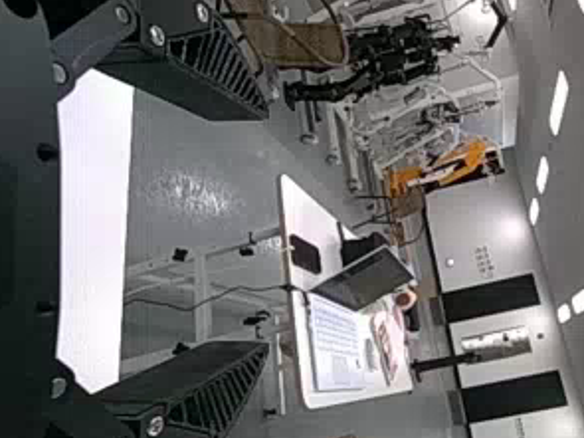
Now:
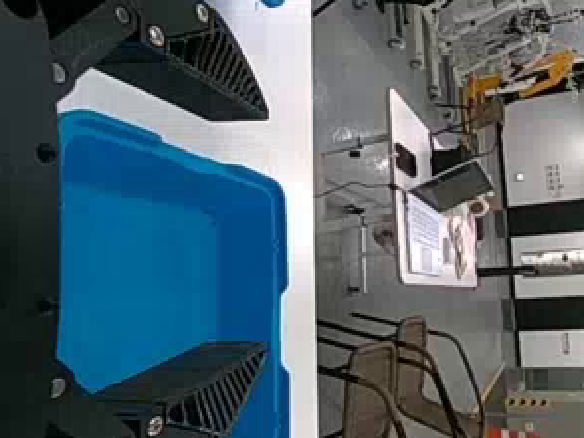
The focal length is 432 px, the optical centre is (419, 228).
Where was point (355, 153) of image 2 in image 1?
[246, 251]
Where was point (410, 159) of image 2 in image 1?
[313, 253]
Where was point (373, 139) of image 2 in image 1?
[267, 234]
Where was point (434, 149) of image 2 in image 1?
[345, 240]
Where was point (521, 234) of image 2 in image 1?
[459, 319]
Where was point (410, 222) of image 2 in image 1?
[314, 329]
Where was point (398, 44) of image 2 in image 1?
[311, 140]
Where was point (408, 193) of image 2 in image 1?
[310, 292]
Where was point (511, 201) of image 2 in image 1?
[445, 286]
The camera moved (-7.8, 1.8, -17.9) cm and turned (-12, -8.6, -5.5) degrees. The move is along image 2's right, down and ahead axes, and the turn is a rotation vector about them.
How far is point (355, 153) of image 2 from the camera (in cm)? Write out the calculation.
In image 1: (246, 251)
Lens distortion: small
Corrected for the turn = (246, 251) rotated by (12, 8.6, 5.5) degrees = (319, 148)
Shift in x = 319 - 355 = -36 px
Pixels from centre = 319 - 419 = -100 px
Depth = (focal length × move right - pixels from centre × move ahead) / shift = (432 × (-7.8) - (-100) × (-17.9)) / (-36) = (-3369.6 - 1790) / (-36) = -5159.6 / (-36) = 143.3 cm
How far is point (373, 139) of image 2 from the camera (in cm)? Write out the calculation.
In image 1: (267, 234)
Lens distortion: small
Corrected for the turn = (267, 234) rotated by (12, 8.6, 5.5) degrees = (339, 133)
Shift in x = 339 - 373 = -34 px
Pixels from centre = 339 - 419 = -80 px
Depth = (focal length × move right - pixels from centre × move ahead) / shift = (432 × (-7.8) - (-80) × (-17.9)) / (-34) = (-3369.6 - 1432) / (-34) = -4801.6 / (-34) = 141.2 cm
